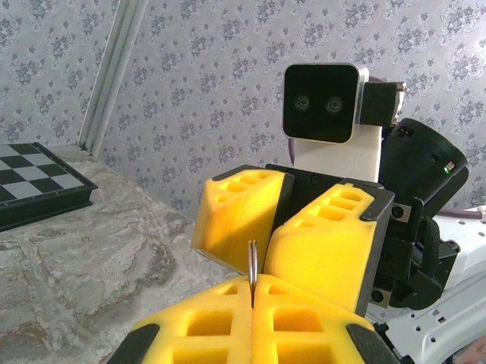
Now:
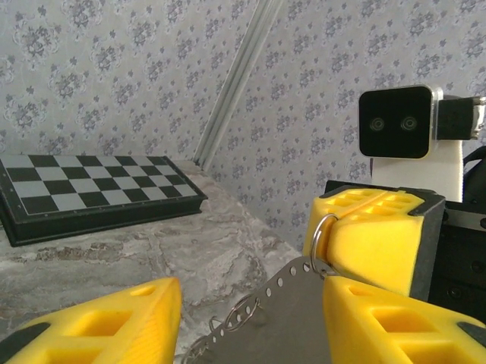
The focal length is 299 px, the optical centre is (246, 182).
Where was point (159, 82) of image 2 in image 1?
[10, 48]
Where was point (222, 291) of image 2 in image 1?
[125, 290]
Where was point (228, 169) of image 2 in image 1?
[122, 151]
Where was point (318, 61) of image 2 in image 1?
[208, 28]
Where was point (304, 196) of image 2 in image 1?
[208, 172]
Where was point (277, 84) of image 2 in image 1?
[167, 53]
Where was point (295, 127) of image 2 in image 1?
[192, 101]
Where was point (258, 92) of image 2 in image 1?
[146, 62]
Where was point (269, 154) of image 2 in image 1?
[167, 131]
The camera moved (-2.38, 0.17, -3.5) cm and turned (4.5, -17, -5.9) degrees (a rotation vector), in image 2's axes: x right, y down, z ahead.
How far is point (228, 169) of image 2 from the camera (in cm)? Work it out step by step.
Same point in image 1: (122, 151)
Lens distortion: small
With the camera's turn undone = (122, 151) rotated by (-4.5, 17, 5.9) degrees = (220, 169)
Parallax in x = 220 − 228 = -8 px, too small to triangulate
Depth ≈ 92.5 cm
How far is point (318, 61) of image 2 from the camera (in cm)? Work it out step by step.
Same point in image 1: (208, 28)
Lens distortion: small
With the camera's turn undone = (208, 28) rotated by (-4.5, 17, 5.9) degrees = (312, 56)
Parallax in x = 312 − 318 = -6 px, too small to triangulate
Depth ≈ 73.5 cm
